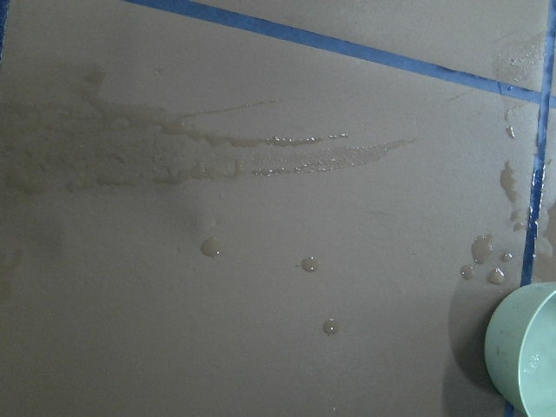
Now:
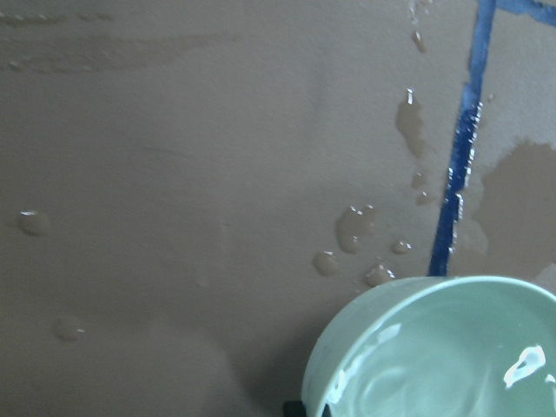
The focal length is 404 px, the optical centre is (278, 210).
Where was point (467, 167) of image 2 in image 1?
[539, 204]
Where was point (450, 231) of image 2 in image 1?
[532, 244]
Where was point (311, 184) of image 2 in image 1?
[457, 224]
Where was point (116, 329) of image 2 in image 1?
[359, 322]
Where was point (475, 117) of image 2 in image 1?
[542, 174]
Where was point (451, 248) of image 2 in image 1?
[534, 255]
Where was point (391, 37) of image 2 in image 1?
[494, 131]
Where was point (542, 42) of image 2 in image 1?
out of view
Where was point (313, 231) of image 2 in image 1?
[459, 252]
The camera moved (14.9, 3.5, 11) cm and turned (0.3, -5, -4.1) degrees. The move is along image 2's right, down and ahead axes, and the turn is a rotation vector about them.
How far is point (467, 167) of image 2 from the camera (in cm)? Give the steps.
Match in image 1: (539, 204)
Lens distortion: small
Corrected for the turn = (539, 204) rotated by (-0.3, 5, 4.1) degrees = (592, 227)
Disparity in x = 592 - 467 = 125 px
Pixels from centre = 592 - 278 = 314 px
Depth = (focal length * move right - pixels from centre * move ahead) / disparity = (404 * 14.9 - 314 * 11) / 125 = (6019.6 - 3454) / 125 = 2565.6 / 125 = 20.5 cm
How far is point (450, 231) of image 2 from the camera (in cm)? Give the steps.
Match in image 1: (532, 244)
Lens distortion: small
Corrected for the turn = (532, 244) rotated by (-0.3, 5, 4.1) degrees = (581, 269)
Disparity in x = 581 - 450 = 131 px
Pixels from centre = 581 - 278 = 303 px
Depth = (focal length * move right - pixels from centre * move ahead) / disparity = (404 * 14.9 - 303 * 11) / 131 = (6019.6 - 3333) / 131 = 2686.6 / 131 = 20.5 cm
